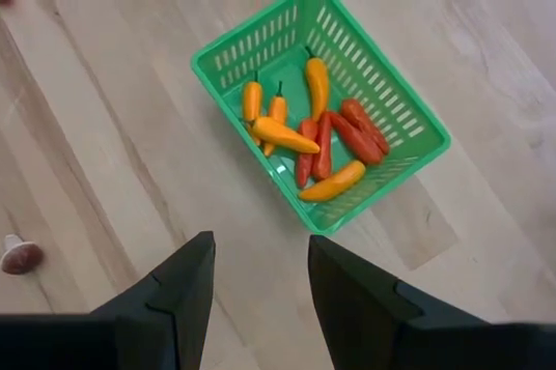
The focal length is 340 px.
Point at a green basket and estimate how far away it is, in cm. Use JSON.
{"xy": [262, 47], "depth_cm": 26.1}
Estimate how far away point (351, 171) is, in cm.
25.8
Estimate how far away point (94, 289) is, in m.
0.265
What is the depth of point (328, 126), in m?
0.268
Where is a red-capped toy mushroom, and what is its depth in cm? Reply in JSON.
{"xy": [22, 258], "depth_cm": 25.0}
